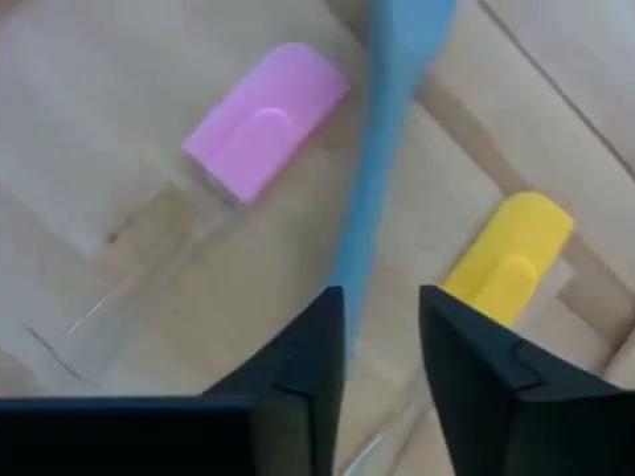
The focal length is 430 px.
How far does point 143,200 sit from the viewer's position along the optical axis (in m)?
0.16

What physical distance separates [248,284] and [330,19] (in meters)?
0.10

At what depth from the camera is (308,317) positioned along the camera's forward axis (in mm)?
85

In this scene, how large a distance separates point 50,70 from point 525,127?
178 millimetres

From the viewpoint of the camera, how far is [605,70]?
0.530ft

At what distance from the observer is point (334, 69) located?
0.16m

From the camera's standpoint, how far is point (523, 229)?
0.535 ft

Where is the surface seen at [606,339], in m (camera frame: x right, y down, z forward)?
(0.122, 0.043, 0.172)

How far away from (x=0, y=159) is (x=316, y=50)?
0.12 meters

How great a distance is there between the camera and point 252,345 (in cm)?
17.0

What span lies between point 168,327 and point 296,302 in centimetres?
5.0

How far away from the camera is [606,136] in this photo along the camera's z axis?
0.16 metres

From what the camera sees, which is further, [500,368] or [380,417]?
[380,417]

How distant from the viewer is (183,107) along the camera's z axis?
16.1cm

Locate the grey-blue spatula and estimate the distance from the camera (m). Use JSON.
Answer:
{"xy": [371, 172], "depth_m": 0.162}

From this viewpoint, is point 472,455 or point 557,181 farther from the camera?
point 557,181

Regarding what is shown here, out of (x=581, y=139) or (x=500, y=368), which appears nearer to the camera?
(x=500, y=368)

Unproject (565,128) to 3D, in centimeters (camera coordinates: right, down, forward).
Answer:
(9.9, -4.4, 16.4)
